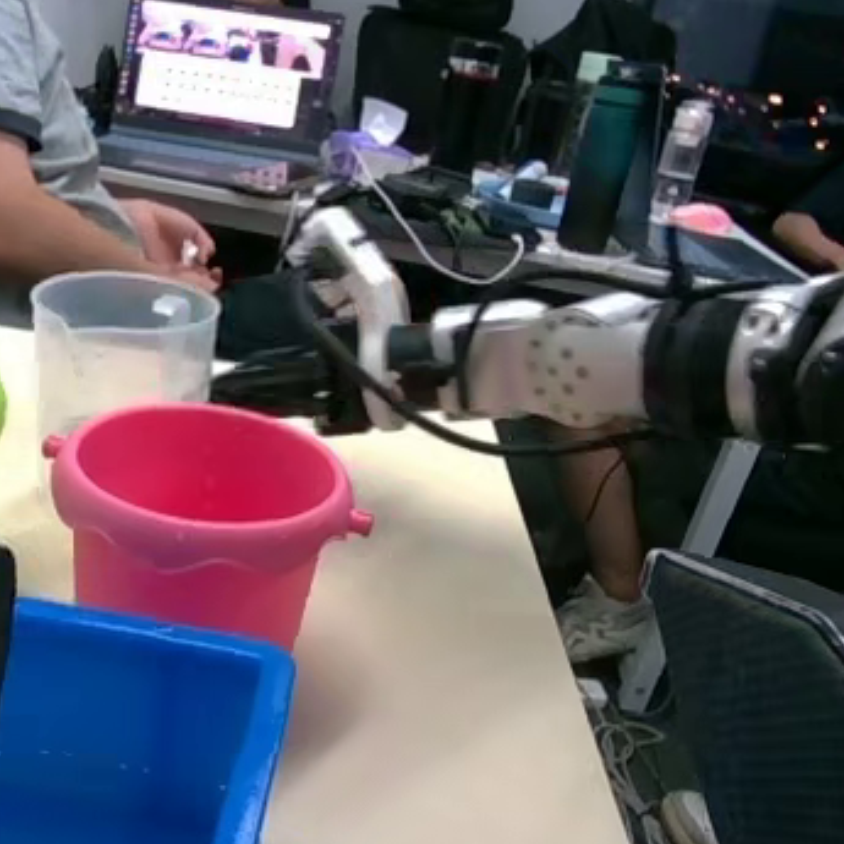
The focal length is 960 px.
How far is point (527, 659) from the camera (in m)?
0.471
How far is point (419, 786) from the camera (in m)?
0.382
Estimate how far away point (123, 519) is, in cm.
33.4
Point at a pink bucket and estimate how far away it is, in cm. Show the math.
Position in the image: (179, 561)
Edge pixels: (52, 484), (327, 542)
Size in the image = √((327 - 52)² + (542 - 484)²) = 281 px
Real size ≈ 10.1 cm
Distance = focal length × real size / size in the image = 960 × 10.1 / 281 = 34.5 cm
